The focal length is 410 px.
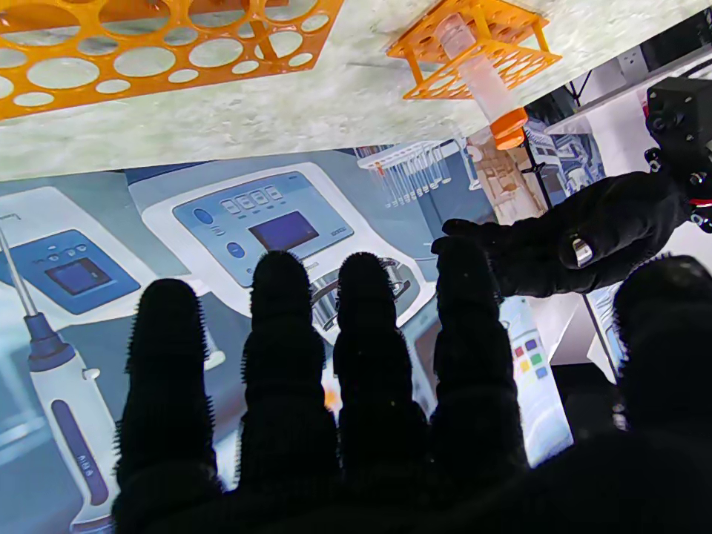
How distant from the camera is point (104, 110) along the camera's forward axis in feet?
1.117

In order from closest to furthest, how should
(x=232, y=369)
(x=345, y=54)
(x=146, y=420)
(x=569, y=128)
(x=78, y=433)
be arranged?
(x=146, y=420), (x=345, y=54), (x=78, y=433), (x=232, y=369), (x=569, y=128)

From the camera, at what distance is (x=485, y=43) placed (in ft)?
1.180

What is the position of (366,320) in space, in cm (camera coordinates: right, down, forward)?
(0.3, 1.5, 11.3)

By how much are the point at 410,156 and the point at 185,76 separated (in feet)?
3.143

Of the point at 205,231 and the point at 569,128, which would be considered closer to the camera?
the point at 205,231

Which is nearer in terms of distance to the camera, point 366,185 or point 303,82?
point 303,82

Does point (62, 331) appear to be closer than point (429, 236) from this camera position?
Yes

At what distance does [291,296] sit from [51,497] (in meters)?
0.499

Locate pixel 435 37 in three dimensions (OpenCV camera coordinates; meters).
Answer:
(0.081, -0.233, 0.406)

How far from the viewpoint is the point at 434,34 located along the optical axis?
1.309 feet

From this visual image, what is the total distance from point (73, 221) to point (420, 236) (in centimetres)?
75.6

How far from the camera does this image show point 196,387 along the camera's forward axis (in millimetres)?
95

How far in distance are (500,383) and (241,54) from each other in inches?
9.07

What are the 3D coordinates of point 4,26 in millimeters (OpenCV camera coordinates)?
(-146, -100, 174)

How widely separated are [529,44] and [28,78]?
1.751 ft

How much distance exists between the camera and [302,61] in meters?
0.274

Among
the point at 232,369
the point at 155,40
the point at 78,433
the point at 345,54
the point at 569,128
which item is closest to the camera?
the point at 155,40

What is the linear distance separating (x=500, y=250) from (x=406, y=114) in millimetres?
452

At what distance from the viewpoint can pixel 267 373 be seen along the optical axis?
9.4 centimetres

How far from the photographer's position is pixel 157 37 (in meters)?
0.202

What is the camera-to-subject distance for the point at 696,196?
0.896 ft

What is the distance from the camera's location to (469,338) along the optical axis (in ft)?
0.362
